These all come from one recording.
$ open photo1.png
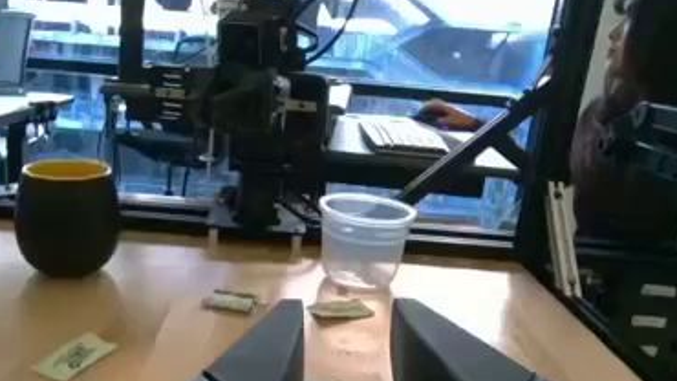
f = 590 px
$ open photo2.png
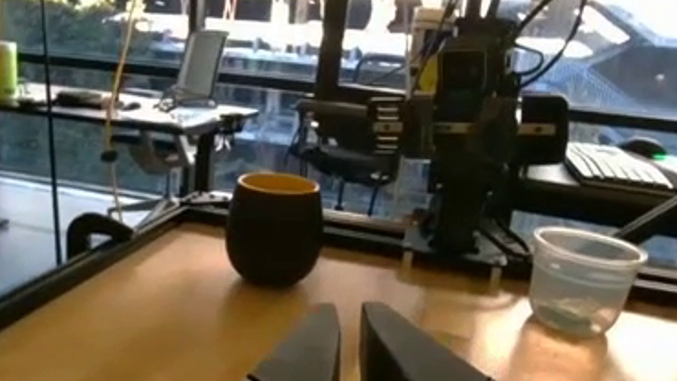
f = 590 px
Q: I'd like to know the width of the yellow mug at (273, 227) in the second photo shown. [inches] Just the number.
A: 4.0
